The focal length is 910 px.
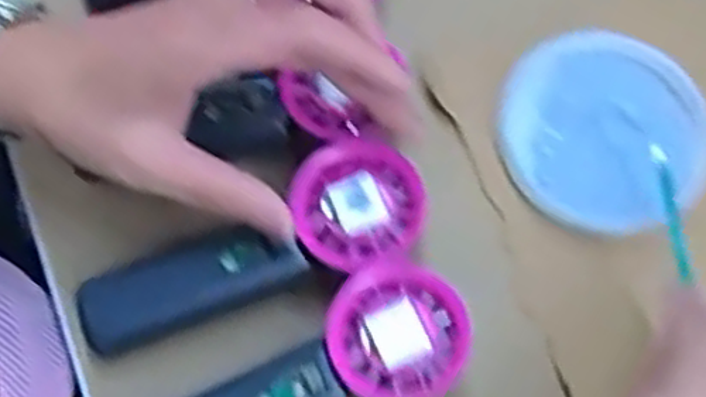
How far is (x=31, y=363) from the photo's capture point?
442 millimetres

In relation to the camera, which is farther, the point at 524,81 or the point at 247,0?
the point at 524,81

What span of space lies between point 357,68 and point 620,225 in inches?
6.44

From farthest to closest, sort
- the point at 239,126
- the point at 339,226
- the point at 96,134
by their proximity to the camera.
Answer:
1. the point at 239,126
2. the point at 339,226
3. the point at 96,134

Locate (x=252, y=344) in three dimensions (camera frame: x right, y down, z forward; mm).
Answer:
(-48, 69, 433)

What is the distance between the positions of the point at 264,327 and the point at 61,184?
0.124m

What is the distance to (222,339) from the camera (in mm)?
433

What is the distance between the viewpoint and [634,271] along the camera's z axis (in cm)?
42.4

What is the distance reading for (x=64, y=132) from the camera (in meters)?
0.355

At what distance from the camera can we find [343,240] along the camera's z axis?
38.7 cm

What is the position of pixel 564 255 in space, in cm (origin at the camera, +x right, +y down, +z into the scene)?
(10.0, 2.7, 43.7)

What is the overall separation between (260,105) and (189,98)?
7.1 centimetres

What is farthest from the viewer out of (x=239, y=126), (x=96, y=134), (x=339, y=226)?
(x=239, y=126)

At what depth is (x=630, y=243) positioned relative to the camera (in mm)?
430

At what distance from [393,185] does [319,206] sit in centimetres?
3.3

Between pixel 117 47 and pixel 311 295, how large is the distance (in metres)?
0.144

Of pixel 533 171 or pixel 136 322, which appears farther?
pixel 533 171

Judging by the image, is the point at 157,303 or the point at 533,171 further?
the point at 533,171

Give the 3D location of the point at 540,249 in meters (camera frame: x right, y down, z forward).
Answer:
(0.090, 0.024, 0.441)

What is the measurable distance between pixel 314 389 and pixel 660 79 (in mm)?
233

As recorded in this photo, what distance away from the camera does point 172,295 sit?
397 millimetres

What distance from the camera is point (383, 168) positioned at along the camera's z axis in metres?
0.397

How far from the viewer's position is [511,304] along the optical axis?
0.437m
